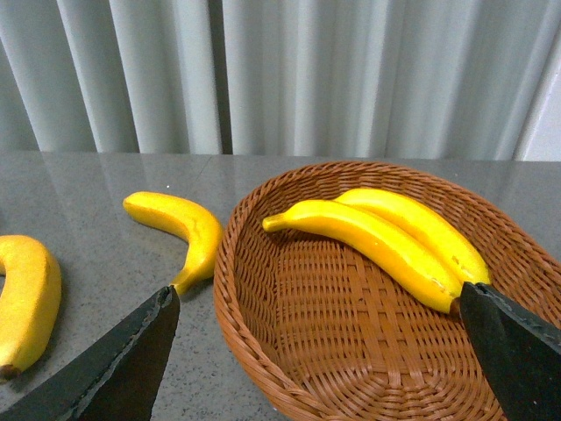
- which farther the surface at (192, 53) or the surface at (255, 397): surface at (192, 53)
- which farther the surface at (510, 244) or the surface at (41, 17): surface at (41, 17)
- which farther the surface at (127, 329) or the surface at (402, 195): surface at (402, 195)
